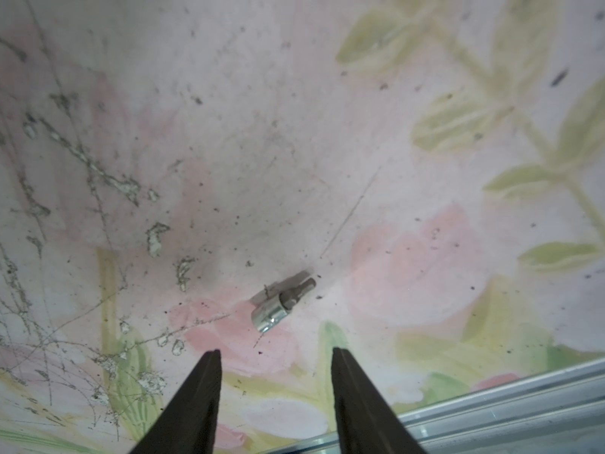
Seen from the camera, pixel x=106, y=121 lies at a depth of 2.8 in.
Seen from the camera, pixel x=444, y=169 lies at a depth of 3.4 in.
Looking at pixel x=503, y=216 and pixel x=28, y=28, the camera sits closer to pixel x=28, y=28.
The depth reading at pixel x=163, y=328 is 5.1 in.
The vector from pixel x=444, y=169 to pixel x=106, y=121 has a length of 4.2 in.
